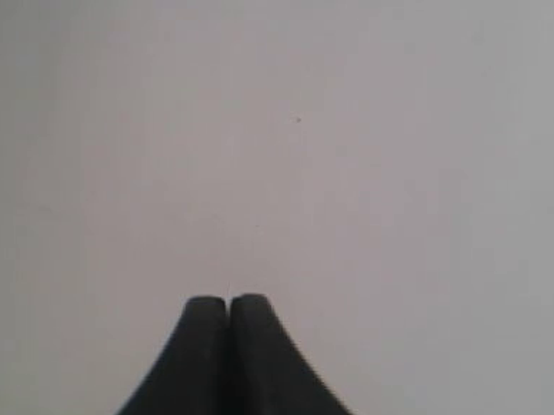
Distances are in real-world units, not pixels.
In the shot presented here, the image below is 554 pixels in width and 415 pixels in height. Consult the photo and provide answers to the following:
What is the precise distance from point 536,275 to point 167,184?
34.2 centimetres

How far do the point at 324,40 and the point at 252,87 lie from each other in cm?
8.0

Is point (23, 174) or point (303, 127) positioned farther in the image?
point (23, 174)

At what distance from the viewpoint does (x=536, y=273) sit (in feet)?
2.083

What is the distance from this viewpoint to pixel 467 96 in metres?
0.626

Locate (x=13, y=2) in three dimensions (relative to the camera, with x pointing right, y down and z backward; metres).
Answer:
(-0.271, -0.211, -0.695)

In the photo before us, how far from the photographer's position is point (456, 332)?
2.148ft

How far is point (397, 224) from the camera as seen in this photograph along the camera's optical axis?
2.137 feet

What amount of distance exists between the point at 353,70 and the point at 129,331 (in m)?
0.342

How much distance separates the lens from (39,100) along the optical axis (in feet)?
2.307

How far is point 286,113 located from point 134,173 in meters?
0.164

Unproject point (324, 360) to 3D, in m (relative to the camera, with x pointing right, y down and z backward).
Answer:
(0.044, 0.142, -0.681)

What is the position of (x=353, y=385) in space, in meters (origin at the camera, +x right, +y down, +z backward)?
(0.070, 0.165, -0.679)

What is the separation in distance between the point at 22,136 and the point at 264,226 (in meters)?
0.272

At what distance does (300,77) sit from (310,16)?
0.057 metres

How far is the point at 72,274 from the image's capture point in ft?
2.365

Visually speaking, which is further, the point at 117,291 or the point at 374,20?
the point at 117,291

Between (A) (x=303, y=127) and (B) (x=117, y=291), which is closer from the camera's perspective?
(A) (x=303, y=127)

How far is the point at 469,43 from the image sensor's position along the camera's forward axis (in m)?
0.619

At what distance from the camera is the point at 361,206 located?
655mm

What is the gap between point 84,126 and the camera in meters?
0.697
